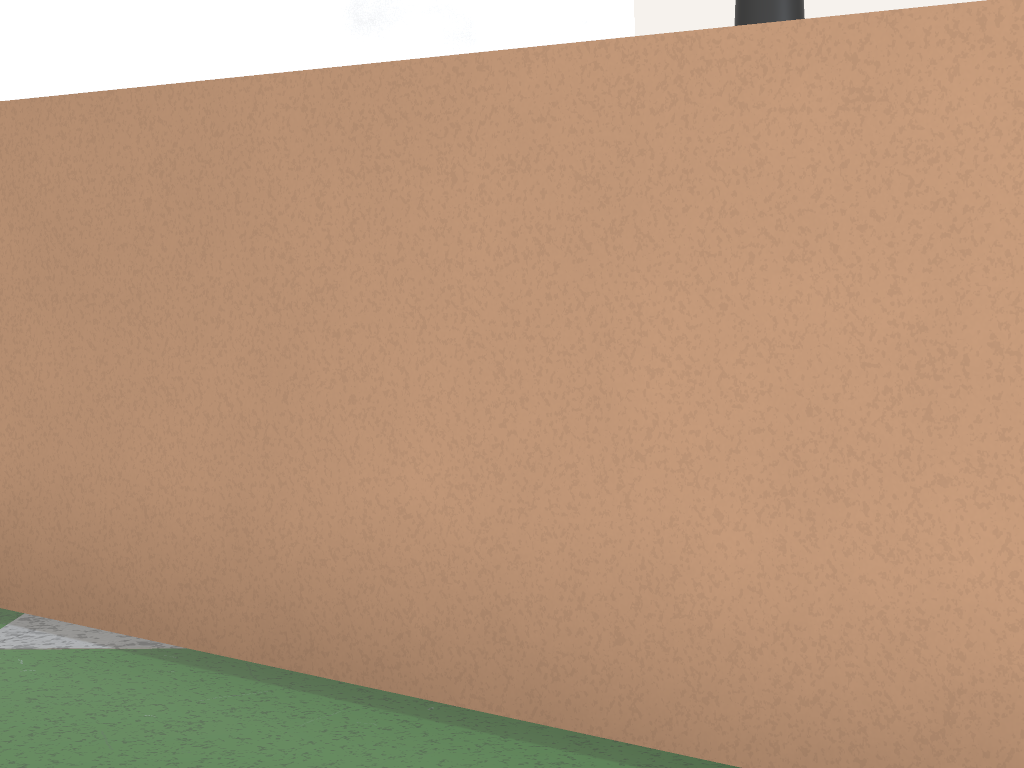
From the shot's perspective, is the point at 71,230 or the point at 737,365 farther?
the point at 71,230

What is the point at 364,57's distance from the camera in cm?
121.8

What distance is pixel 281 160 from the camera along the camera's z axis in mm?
434

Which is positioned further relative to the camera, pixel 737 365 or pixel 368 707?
pixel 368 707

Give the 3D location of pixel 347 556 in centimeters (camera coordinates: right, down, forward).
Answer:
(-3.2, 3.4, 42.6)

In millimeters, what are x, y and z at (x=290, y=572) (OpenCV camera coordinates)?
(-45, 38, 440)

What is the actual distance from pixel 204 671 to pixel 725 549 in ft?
0.441

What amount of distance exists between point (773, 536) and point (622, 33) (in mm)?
965

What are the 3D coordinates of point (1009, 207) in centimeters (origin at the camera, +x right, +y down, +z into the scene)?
(7.1, -2.5, 31.4)

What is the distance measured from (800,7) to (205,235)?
22.70 inches

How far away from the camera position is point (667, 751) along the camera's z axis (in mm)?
368

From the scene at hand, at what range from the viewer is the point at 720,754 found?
0.360 meters

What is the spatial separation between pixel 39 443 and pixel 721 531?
0.207 meters

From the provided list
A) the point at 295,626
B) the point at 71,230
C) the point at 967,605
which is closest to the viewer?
the point at 967,605

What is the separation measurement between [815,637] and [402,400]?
103 millimetres

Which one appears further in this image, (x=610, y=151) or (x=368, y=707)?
(x=368, y=707)

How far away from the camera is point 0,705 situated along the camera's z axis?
414 mm

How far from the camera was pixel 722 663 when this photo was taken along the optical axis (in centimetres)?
35.8

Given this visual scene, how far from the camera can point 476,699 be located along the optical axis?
402 millimetres

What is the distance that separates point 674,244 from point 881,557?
64 mm

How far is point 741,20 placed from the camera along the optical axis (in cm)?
98.0

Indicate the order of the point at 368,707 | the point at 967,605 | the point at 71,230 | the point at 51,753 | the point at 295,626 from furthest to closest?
the point at 71,230
the point at 295,626
the point at 368,707
the point at 51,753
the point at 967,605

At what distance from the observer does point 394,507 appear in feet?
1.363
